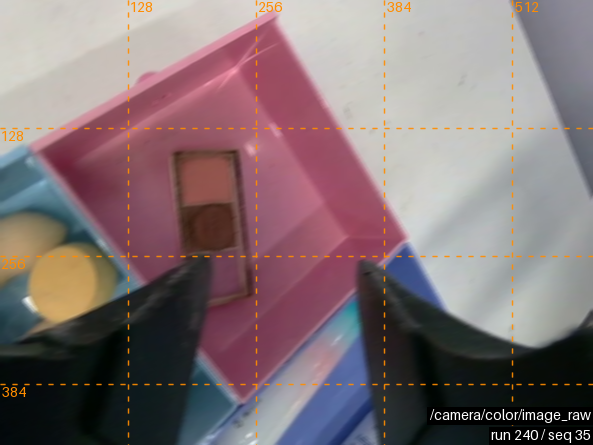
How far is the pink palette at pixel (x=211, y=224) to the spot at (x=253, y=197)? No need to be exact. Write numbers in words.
Four centimetres.
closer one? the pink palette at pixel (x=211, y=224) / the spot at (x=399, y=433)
The spot at (x=399, y=433).
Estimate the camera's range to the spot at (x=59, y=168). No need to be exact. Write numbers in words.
Twenty-four centimetres.
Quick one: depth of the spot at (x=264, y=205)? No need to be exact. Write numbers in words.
Thirty-one centimetres.
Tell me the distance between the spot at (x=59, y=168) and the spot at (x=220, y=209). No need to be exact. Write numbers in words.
Ten centimetres.
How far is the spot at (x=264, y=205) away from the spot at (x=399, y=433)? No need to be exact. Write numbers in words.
Twenty-three centimetres.
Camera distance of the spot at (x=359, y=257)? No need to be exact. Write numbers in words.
Twenty-nine centimetres.
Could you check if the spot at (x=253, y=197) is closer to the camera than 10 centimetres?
No.
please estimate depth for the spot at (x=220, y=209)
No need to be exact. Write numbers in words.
Twenty-nine centimetres.
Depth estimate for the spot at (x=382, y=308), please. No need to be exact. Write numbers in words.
Ten centimetres.
